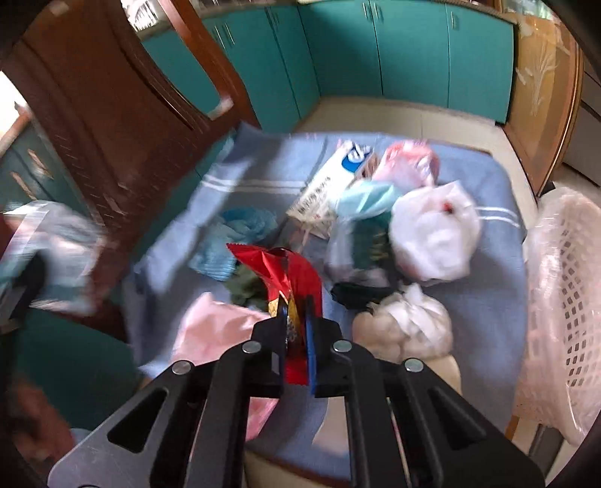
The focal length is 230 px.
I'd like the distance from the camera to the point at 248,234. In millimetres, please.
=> Its depth is about 217 millimeters.
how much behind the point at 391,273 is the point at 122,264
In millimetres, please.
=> Looks like 63 millimeters.
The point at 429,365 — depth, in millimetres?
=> It's roughly 111 millimeters from the lens.
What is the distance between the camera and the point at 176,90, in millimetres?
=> I'd say 221 millimeters.
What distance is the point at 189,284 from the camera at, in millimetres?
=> Somewhere near 240 millimeters.
